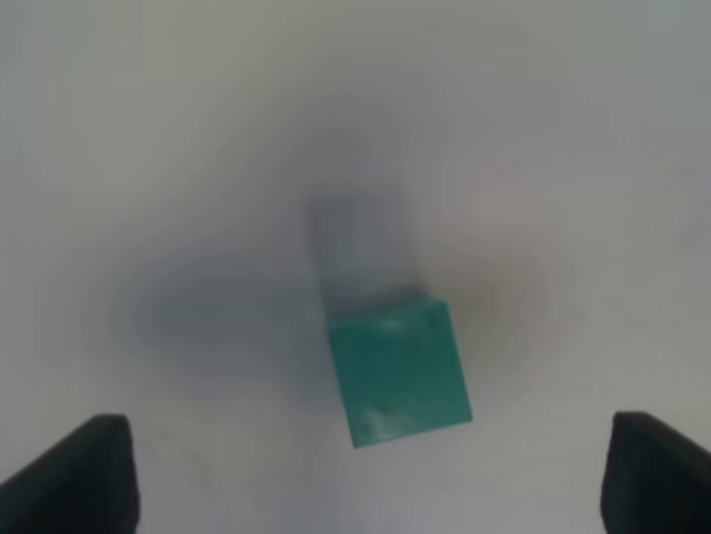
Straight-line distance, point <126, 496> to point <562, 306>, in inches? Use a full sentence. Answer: The segment joining point <126, 496> and point <562, 306> has a length of 7.7 inches.
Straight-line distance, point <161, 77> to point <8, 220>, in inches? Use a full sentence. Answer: The segment joining point <161, 77> and point <8, 220> has a length of 3.1 inches.
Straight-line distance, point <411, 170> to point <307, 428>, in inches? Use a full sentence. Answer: The segment joining point <411, 170> and point <307, 428> has a length of 4.3 inches.
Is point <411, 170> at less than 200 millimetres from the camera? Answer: no
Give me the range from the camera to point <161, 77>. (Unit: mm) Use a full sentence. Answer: Point <161, 77> has a depth from the camera of 259 millimetres.
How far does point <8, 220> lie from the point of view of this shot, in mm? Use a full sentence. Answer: Seen from the camera, point <8, 220> lies at a depth of 255 millimetres.
